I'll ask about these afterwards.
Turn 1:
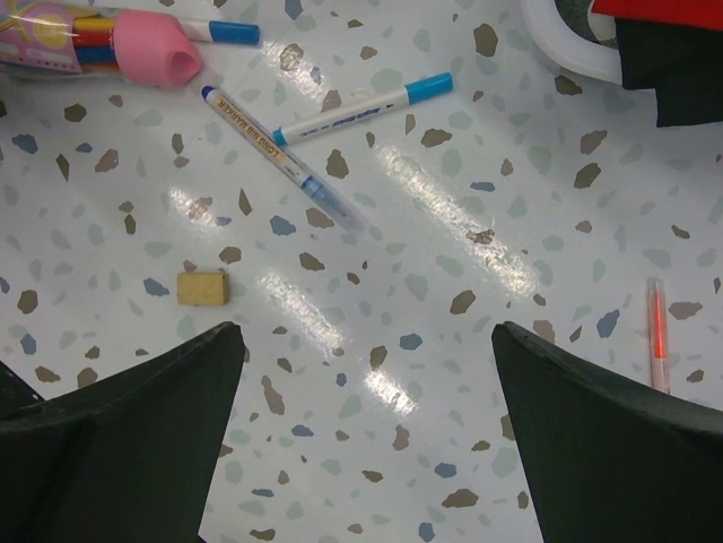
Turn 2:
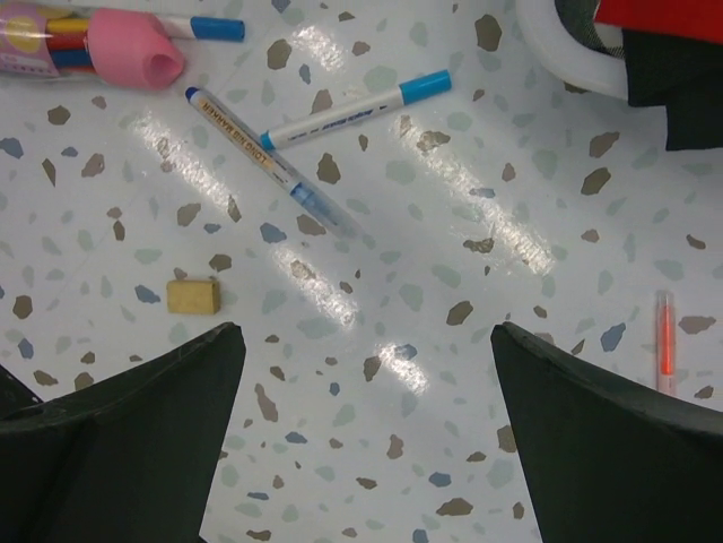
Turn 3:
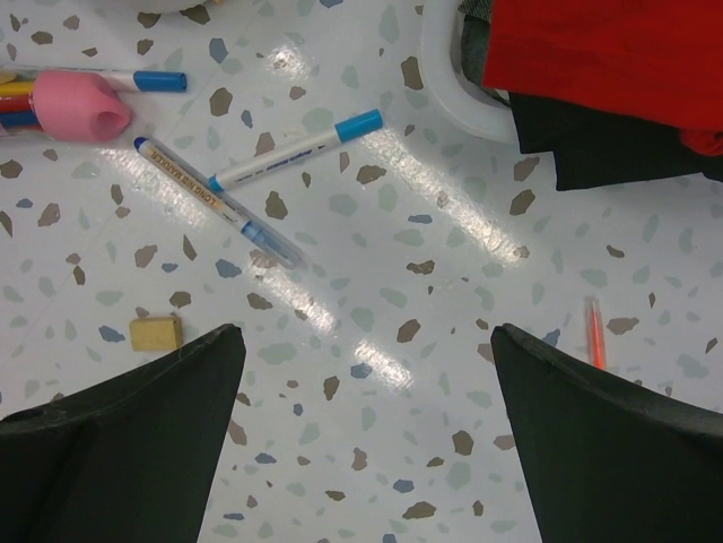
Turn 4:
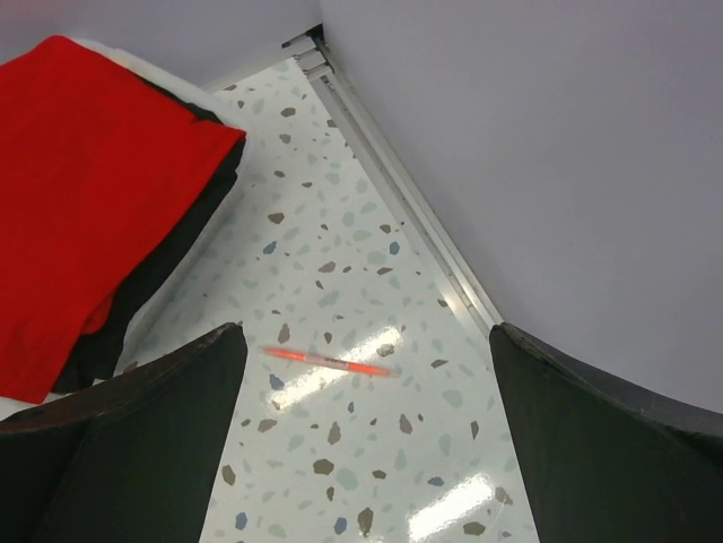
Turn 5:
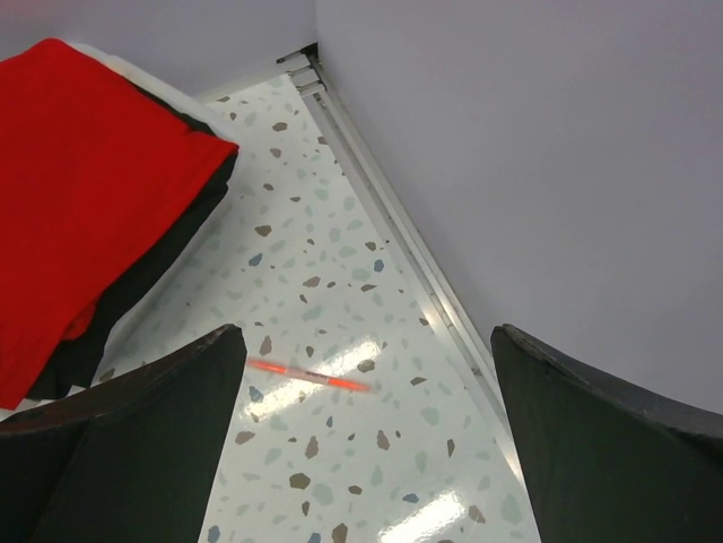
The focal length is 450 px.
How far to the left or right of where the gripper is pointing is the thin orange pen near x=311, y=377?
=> 6.3 centimetres to the left, more or less.
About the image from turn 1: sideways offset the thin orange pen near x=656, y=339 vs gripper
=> Around 19.9 centimetres to the right.
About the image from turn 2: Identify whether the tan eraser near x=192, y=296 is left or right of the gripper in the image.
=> Left, I think.
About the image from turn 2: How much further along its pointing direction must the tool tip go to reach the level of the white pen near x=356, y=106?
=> Approximately 17.6 centimetres.
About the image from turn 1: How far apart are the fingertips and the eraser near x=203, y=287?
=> I estimate 19.3 centimetres.
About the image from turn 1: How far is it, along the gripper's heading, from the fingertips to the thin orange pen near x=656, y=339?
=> About 8.0 centimetres, forward only.
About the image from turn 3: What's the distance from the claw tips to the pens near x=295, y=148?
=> My estimate: 18.1 centimetres.
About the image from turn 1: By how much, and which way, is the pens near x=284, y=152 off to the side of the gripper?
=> About 5.6 centimetres to the left, I think.
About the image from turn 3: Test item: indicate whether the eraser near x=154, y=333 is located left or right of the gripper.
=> Pretty sure it's left.
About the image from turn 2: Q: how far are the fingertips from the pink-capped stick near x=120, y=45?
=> About 22.4 centimetres.
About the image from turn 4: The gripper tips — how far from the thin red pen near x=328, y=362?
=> About 34.1 centimetres.
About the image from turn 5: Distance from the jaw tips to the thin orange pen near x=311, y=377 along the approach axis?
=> Something like 14.5 centimetres.
